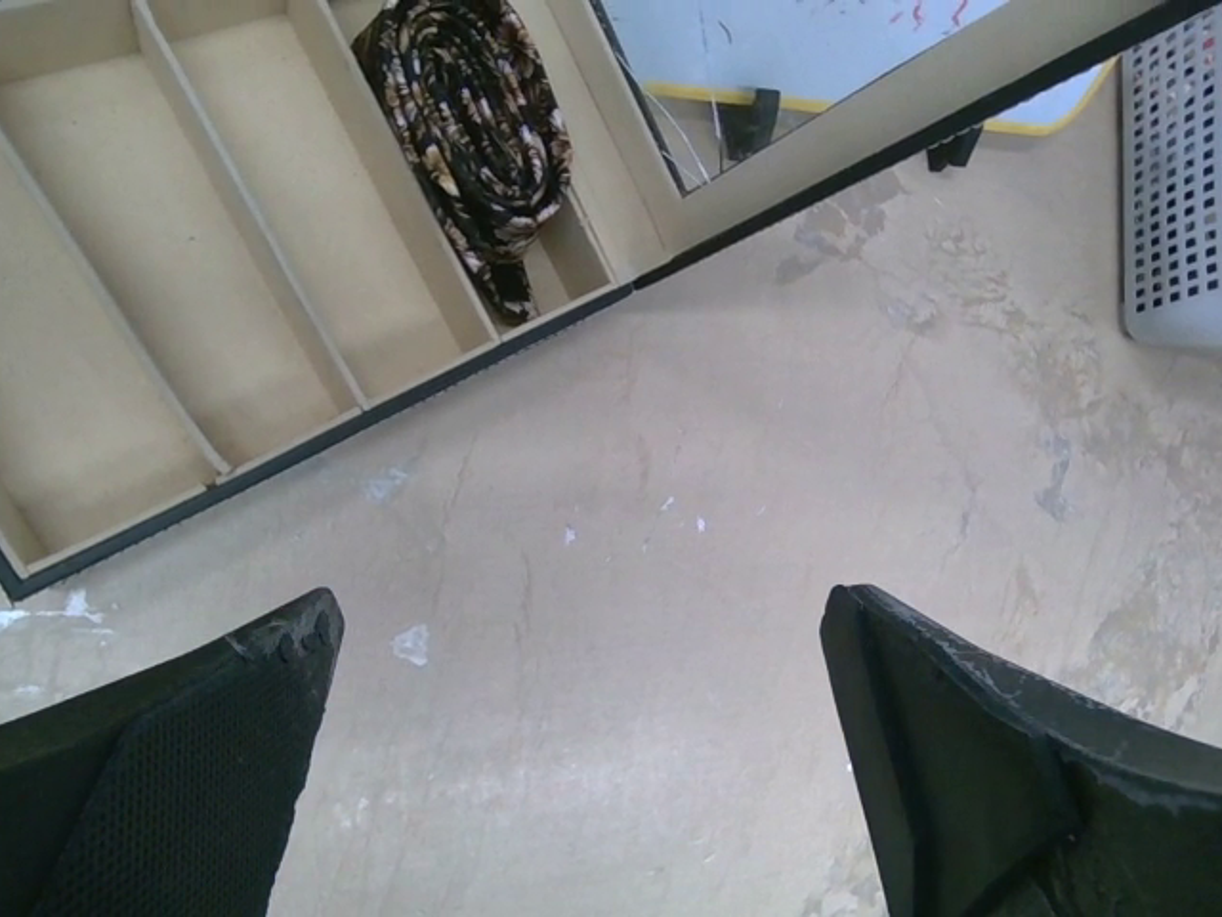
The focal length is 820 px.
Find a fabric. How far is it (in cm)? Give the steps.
Pixel: (445, 52)
Opposite edges: (419, 179), (558, 110)
Size in the image = √((558 - 419)² + (179 - 110)²) = 155 px
Physical size ≈ 6.2 cm
Depth = focal length · physical size / size in the image = 820 · 6.2 / 155 = 32.8 cm
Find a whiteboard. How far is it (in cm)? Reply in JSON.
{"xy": [709, 48], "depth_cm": 38.5}
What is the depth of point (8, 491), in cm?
28.3
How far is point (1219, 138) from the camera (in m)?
0.503
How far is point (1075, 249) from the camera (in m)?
0.562
